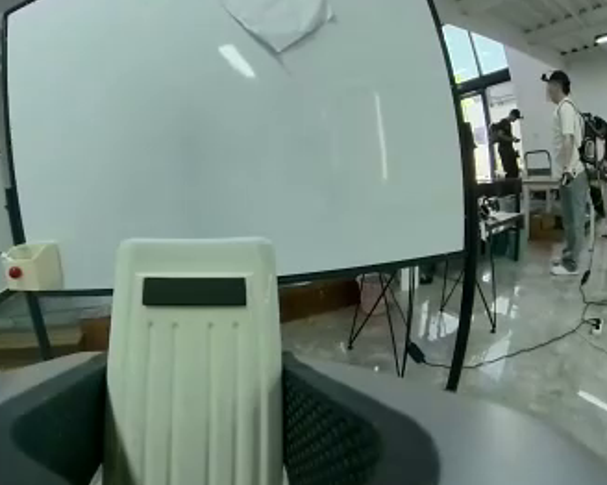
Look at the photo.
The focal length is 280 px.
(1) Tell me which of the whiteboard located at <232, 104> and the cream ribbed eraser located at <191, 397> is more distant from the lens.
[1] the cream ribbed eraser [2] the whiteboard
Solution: 2
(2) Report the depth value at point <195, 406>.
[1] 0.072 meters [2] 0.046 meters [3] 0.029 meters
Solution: 1
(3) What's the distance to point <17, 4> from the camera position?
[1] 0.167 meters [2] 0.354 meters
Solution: 2
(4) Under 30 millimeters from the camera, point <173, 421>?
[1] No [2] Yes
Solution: 1
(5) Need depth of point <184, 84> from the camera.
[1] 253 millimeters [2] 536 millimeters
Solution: 2
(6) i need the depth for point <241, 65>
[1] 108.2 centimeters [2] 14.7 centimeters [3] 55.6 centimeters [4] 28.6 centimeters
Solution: 3
